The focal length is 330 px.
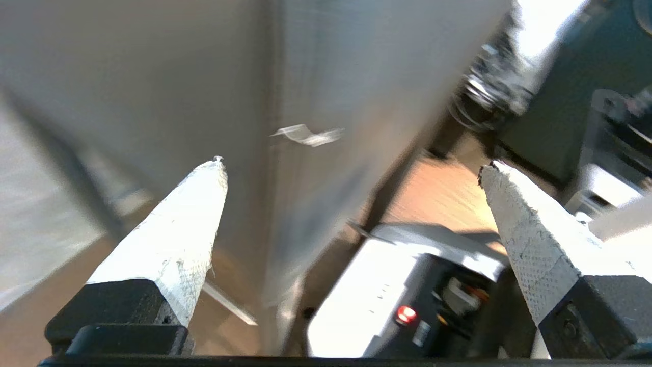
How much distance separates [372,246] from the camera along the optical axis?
65.8 centimetres

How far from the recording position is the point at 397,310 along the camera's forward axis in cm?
58.1

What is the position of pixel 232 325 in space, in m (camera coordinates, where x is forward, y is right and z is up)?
(0.713, -0.206, -0.297)

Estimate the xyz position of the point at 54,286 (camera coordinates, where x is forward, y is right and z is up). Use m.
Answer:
(0.678, -0.568, -0.203)

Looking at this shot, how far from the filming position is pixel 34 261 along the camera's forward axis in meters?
0.697

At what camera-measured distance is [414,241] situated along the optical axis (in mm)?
652

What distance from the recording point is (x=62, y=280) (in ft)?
2.259

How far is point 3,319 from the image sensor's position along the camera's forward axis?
24.73 inches

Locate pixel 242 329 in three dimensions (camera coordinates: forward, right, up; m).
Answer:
(0.715, -0.185, -0.306)

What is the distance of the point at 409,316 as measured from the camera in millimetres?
574

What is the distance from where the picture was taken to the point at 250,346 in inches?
27.52

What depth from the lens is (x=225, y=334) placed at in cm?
70.0
